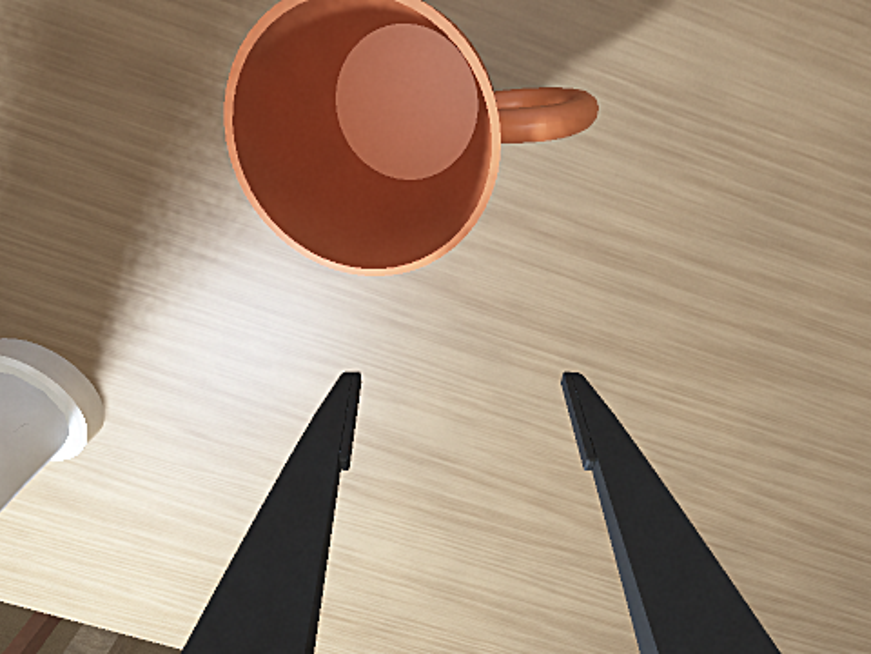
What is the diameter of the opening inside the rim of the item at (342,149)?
75 millimeters
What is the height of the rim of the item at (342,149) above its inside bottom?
88 millimeters
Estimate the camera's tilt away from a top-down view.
31°
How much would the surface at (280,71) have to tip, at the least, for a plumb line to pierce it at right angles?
88°
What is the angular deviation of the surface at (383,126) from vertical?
90°
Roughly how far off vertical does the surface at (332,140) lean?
8°
